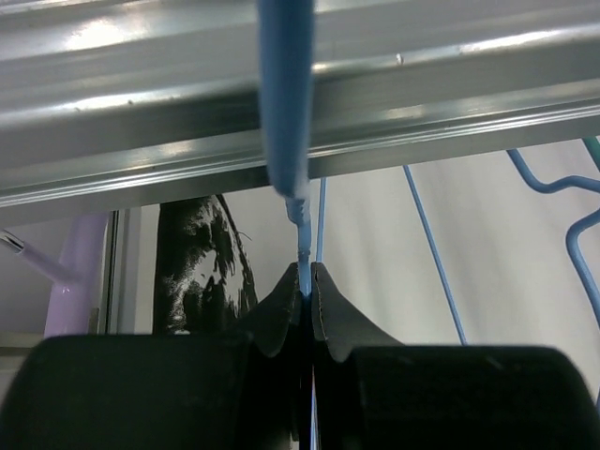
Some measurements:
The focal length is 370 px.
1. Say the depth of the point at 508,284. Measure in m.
0.513 metres
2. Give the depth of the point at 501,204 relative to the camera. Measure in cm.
55.7 centimetres
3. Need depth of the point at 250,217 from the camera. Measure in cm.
55.6 centimetres
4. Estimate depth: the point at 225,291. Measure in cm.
24.9 centimetres
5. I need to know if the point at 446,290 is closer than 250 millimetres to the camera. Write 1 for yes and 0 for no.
0
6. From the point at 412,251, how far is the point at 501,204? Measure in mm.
161 millimetres
